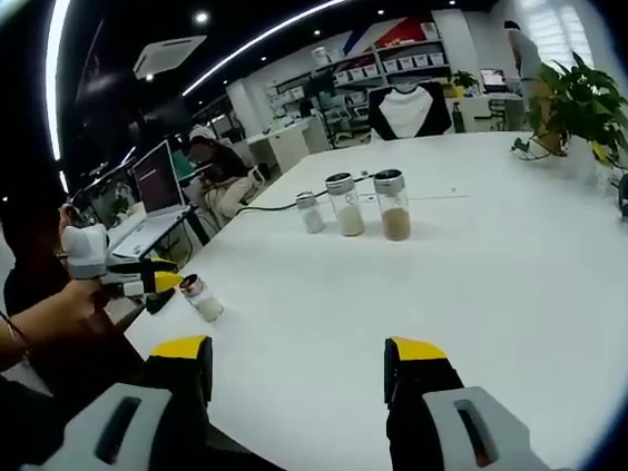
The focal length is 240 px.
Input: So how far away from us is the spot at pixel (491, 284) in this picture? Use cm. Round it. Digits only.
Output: 26
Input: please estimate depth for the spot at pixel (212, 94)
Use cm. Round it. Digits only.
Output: 486
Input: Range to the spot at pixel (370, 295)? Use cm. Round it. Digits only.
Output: 34
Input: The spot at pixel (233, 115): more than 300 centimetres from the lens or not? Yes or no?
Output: Yes.
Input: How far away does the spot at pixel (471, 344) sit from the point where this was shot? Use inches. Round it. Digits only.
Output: 8
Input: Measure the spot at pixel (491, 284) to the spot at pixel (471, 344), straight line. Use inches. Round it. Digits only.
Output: 4
